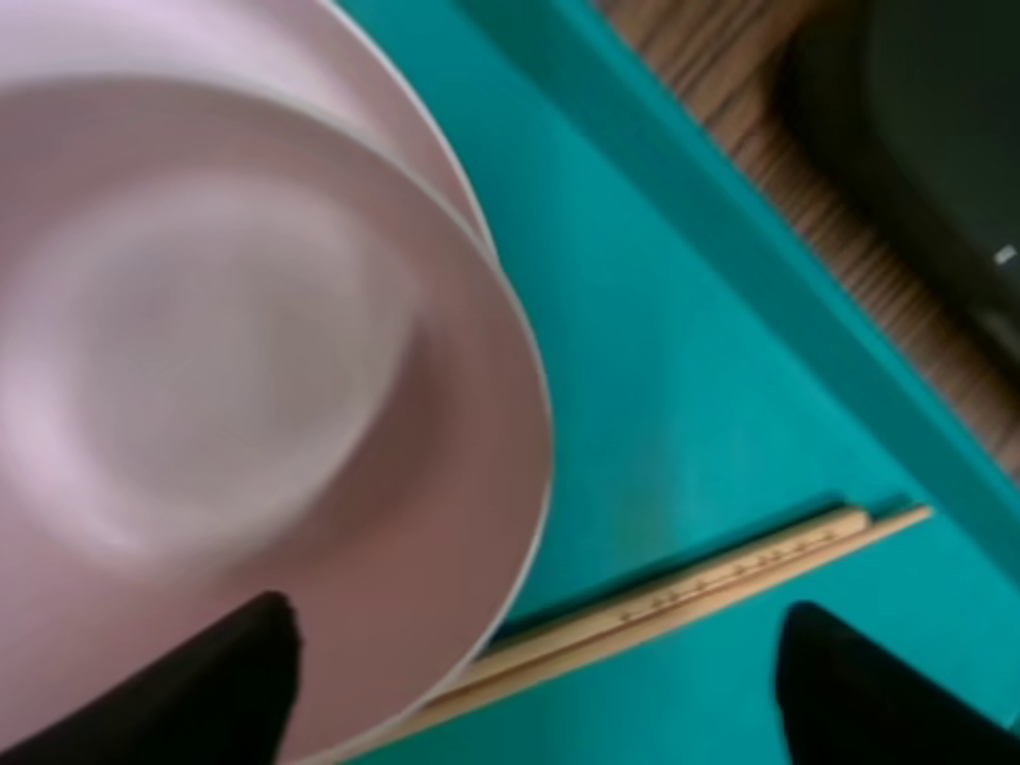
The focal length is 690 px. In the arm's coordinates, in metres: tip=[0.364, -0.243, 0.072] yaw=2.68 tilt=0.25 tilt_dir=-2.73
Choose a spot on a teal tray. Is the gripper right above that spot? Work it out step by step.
Teal tray: pixel (746, 411)
Spot straight below the gripper: (496, 483)
Offset right in the picture ≈ 0.068 m
Offset up in the picture ≈ 0.004 m
Picture right, in the arm's axes = (cos(yaw), sin(yaw)) = (cos(2.68), sin(2.68)) = (-0.895, 0.445)
Picture up, in the arm's axes = (-sin(yaw), cos(yaw)) = (-0.445, -0.895)
Move = offset right × picture right + offset up × picture up = 0.068 × (-0.895, 0.445) + 0.004 × (-0.445, -0.895) = (-0.063, 0.027) m
New position = tip + move = (0.364, -0.243) + (-0.063, 0.027) = (0.301, -0.216) m
Distance to move = √((-0.063)² + 0.027²) = 0.069 m
Lined up (within 0.02 m)? 0.069 ≥ 0.02, so no
